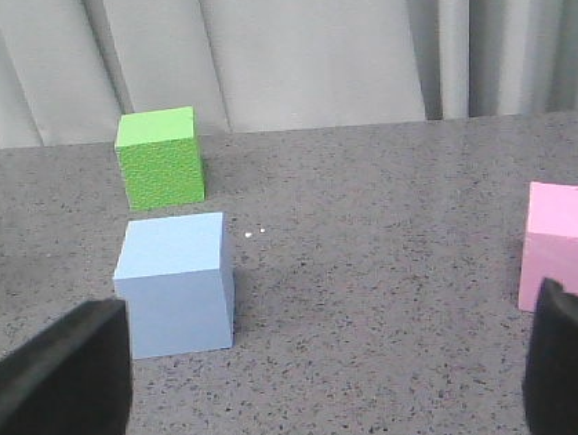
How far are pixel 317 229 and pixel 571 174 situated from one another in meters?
0.22

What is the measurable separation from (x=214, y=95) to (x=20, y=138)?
20.1cm

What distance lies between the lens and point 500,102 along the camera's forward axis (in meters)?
0.68

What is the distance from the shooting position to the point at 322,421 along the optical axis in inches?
14.36

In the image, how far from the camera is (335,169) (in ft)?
1.96

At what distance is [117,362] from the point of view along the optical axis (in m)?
0.10

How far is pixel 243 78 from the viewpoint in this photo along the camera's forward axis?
0.66 metres

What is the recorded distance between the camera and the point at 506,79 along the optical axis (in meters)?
0.66

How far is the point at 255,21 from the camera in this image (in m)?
0.63

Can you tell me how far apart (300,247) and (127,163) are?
155mm

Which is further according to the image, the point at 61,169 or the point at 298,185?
the point at 61,169

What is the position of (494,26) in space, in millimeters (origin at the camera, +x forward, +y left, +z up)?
(646, -201, 186)

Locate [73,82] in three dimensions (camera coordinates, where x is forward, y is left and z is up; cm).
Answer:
(65.1, 20.4, 12.9)

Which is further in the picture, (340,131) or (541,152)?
(340,131)

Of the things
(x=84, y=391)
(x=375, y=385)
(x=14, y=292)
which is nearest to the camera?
(x=84, y=391)

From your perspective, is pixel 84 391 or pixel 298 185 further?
pixel 298 185

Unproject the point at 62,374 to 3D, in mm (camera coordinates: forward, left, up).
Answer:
(85, 27, -19)

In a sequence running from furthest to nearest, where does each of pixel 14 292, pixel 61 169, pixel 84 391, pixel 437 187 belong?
pixel 61 169, pixel 437 187, pixel 14 292, pixel 84 391

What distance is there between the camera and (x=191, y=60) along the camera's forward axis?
63.5cm

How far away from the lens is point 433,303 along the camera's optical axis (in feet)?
1.42

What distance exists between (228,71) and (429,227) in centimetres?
26.9

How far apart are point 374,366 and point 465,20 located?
0.38 meters

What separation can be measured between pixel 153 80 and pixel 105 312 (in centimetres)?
57.3
